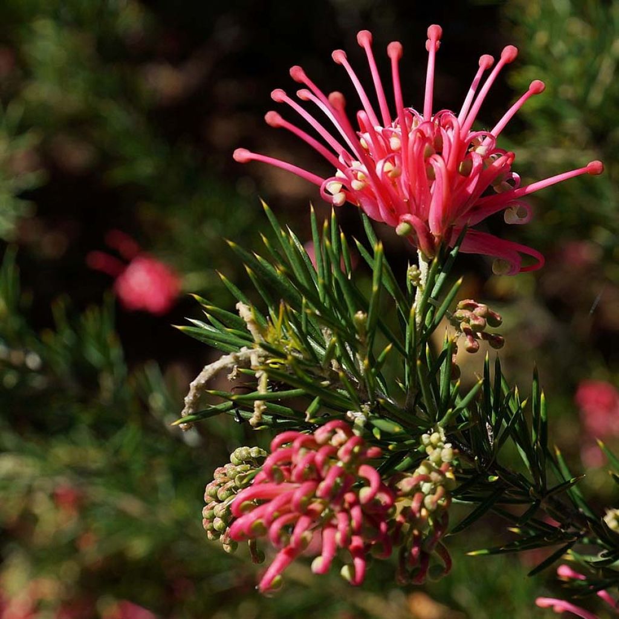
(1) how long is the thing, the unopened bud cluster near (424, 511)
I need it in centimetres. Just the number.
Solution: 2.2
(2) How long does the second grevillea flower cluster near (338, 505) measure from end to end in centimetres? Just the number.
Solution: 3.3
